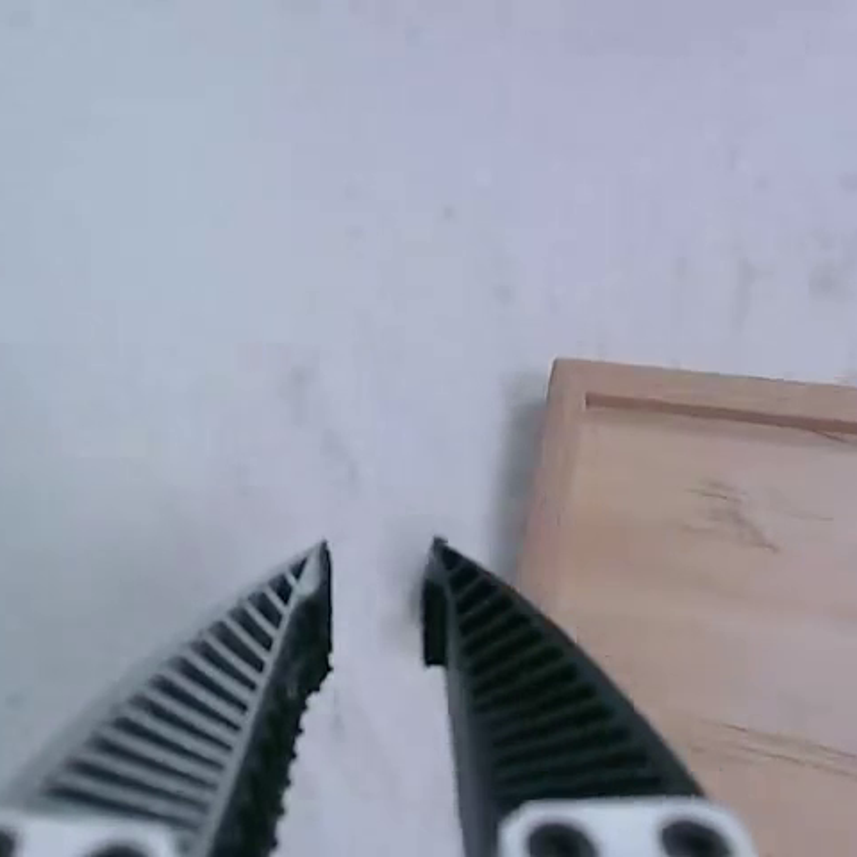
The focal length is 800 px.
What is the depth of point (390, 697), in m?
0.199
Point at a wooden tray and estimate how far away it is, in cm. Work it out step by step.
Pixel: (736, 540)
Edges: (733, 377), (733, 807)
Span in pixels = 807 - 377 = 430 px
Physical span ≈ 10.3 cm
Depth = focal length · physical span / span in pixels = 800 · 10.3 / 430 = 19.2 cm
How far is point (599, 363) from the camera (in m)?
0.217
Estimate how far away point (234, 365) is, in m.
0.241
